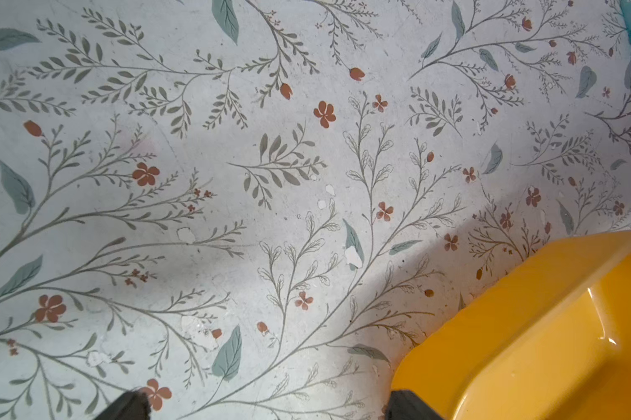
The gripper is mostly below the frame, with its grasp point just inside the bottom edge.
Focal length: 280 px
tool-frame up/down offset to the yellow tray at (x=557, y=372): Down: 0.116 m.
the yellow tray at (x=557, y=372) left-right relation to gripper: Right.
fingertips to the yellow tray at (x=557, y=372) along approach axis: 0.111 m.
